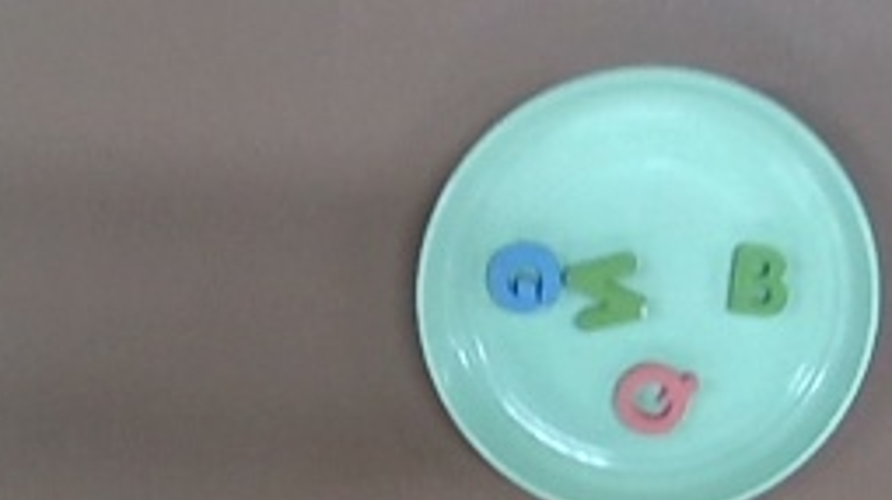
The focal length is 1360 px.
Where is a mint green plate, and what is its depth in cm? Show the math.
Pixel: (648, 260)
Opposite edges: (418, 295), (876, 295)
Apparent size = 876 − 418 = 458 px
True size ≈ 19.8 cm
Depth = focal length × true size / apparent size = 1360 × 19.8 / 458 = 58.8 cm
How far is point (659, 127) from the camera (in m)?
0.58
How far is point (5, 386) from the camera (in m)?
0.62
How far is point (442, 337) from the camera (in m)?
0.59
